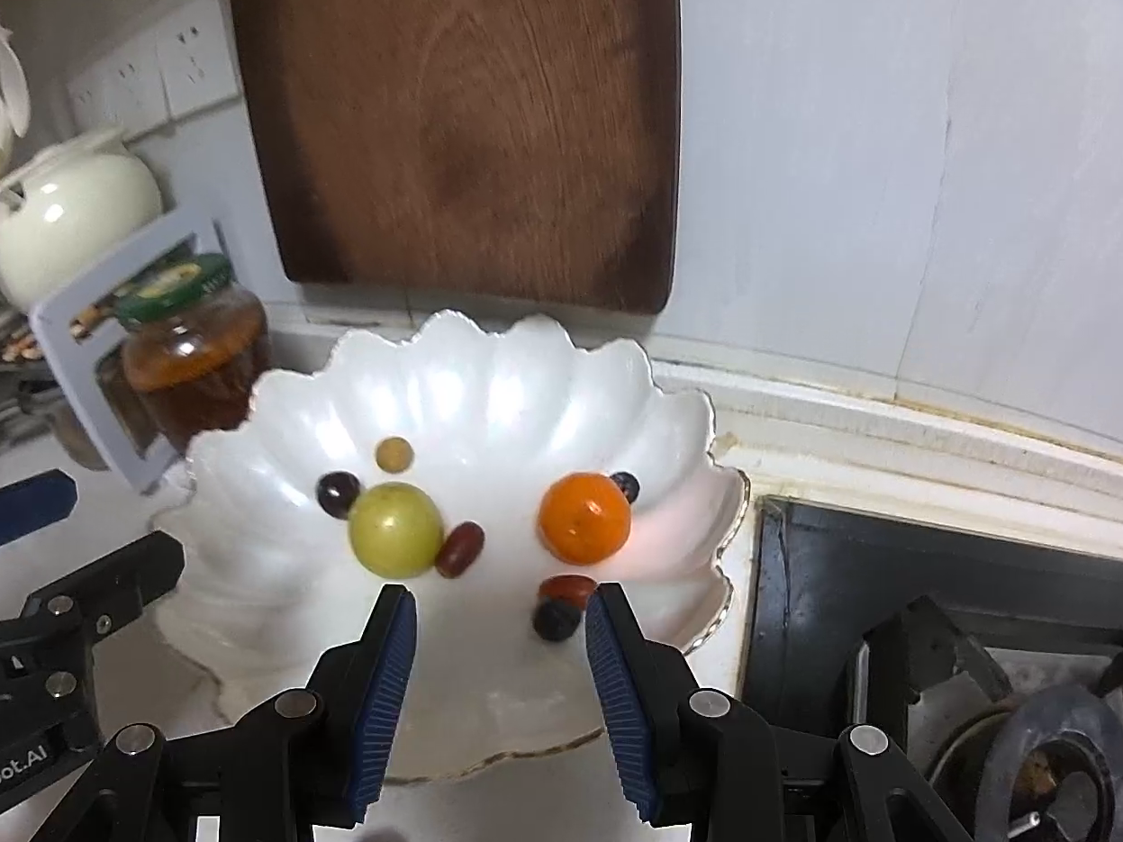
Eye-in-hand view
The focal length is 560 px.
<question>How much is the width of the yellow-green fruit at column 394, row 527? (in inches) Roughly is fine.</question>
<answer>About 2 in, judging by the image.</answer>
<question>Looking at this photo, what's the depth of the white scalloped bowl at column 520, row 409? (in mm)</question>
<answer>Around 353 mm.</answer>
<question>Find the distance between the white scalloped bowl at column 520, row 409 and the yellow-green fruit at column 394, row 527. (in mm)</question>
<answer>It comes to 130 mm.</answer>
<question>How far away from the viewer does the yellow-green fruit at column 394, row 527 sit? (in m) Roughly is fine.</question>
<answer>Estimated at 0.26 m.</answer>
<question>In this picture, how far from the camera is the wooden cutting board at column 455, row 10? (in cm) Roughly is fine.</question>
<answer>Approximately 21 cm.</answer>
